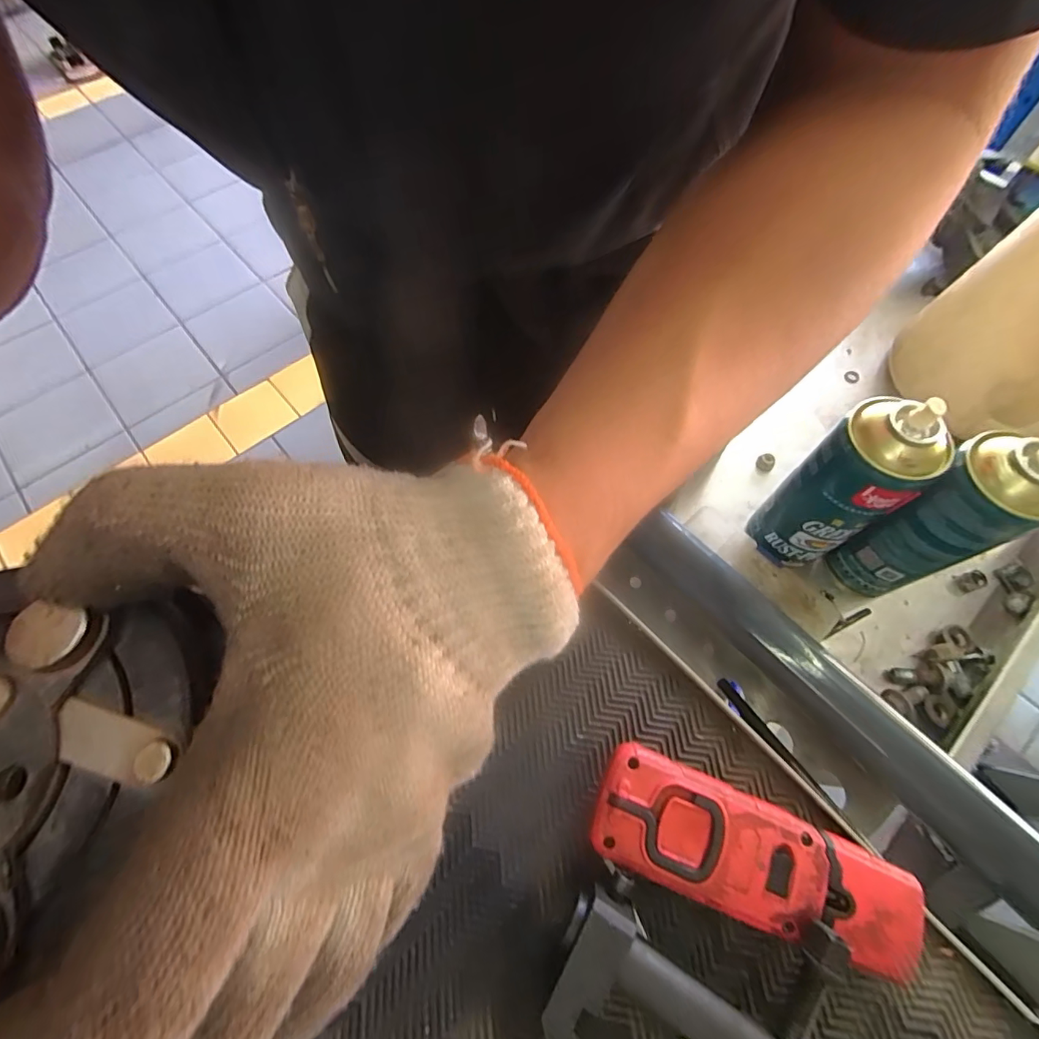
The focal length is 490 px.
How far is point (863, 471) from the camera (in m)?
0.325
